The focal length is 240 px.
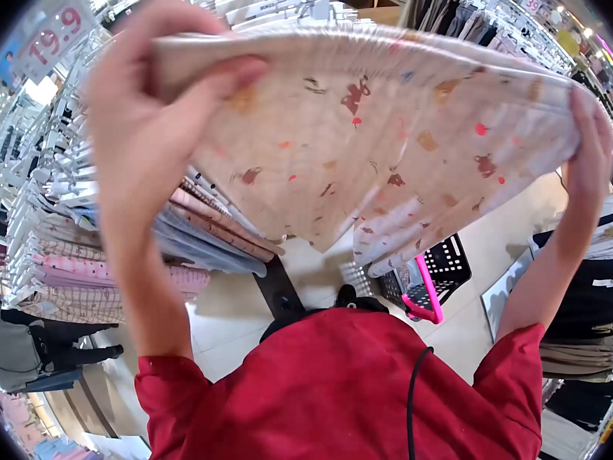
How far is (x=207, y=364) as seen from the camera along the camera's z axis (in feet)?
4.43

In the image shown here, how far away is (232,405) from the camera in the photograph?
214 millimetres

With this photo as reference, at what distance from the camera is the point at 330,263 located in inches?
57.83

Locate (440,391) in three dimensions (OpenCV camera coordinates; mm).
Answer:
(168, 200, 206)

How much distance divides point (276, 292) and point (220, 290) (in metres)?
0.37

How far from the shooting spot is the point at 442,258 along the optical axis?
1.19 m

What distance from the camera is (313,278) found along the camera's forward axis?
1.46 metres

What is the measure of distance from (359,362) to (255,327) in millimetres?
1263

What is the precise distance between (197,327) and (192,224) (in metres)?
1.28

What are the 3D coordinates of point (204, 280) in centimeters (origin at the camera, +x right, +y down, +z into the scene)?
(-53.5, 26.2, 112.5)

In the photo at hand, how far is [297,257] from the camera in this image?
4.853 ft

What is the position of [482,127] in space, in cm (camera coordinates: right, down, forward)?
(13.9, -8.2, 13.4)

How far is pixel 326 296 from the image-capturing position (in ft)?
4.71

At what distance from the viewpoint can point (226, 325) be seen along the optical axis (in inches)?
55.55

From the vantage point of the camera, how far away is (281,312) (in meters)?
1.47

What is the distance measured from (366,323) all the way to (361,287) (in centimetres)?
109.3
